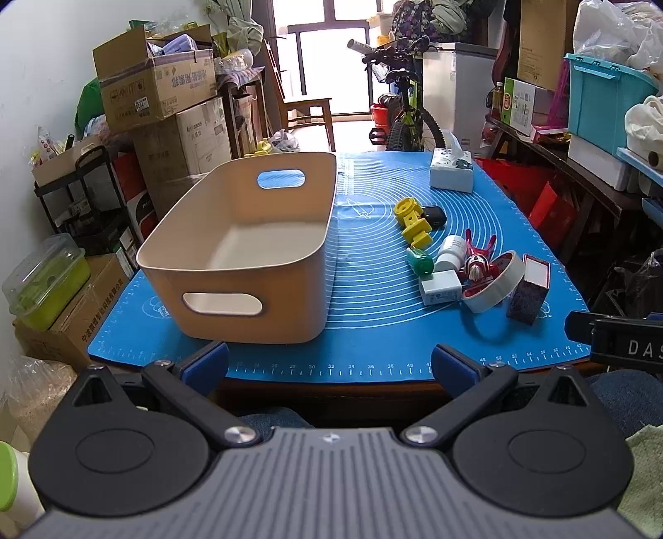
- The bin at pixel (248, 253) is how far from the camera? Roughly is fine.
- Roughly 46cm from the viewpoint.
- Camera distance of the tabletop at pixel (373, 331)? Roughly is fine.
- It's roughly 33cm from the lens.
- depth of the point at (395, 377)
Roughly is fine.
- The camera is 28cm from the point at (395, 377).
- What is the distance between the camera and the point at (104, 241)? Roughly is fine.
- 91cm, roughly.
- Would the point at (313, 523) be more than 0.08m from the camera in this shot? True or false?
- false
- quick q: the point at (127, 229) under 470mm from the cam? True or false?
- false
